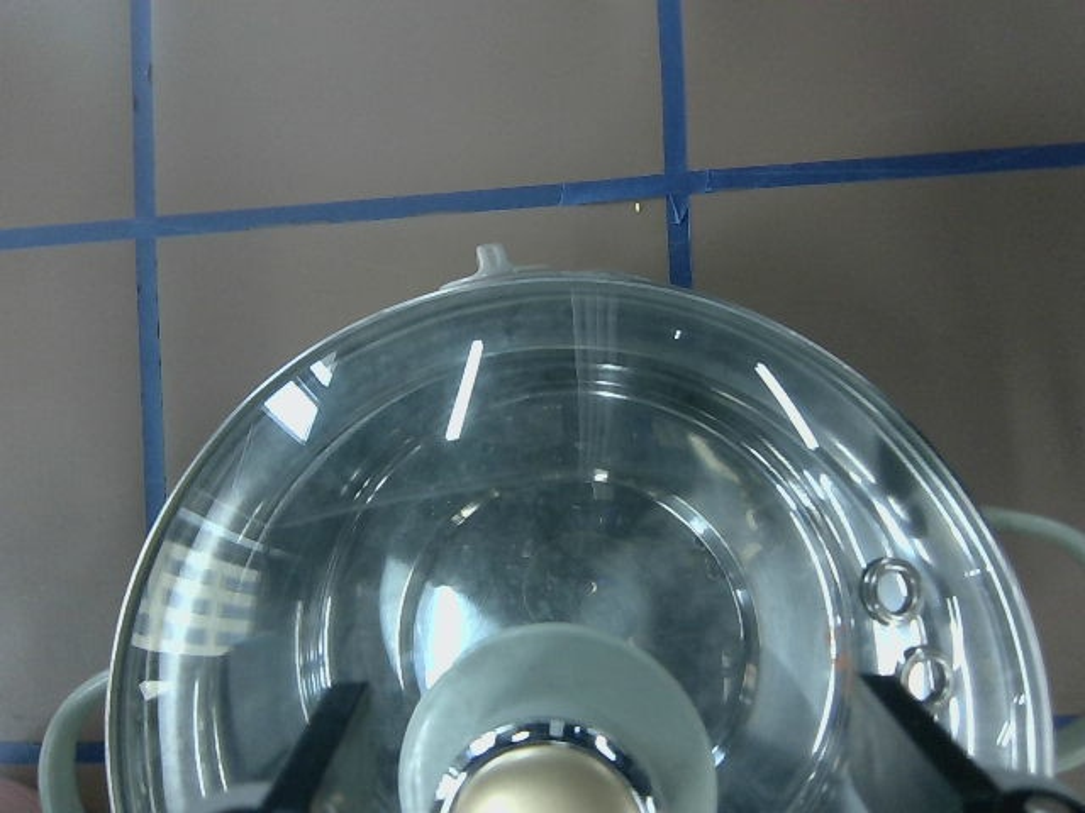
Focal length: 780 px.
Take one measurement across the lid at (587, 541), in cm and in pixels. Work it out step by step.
Physical span ≈ 21.8 cm
Edge pixels: (148, 541), (990, 541)
Span in pixels = 990 - 148 = 842 px
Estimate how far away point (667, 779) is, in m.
0.162
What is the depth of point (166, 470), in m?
0.352
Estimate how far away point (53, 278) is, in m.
0.360
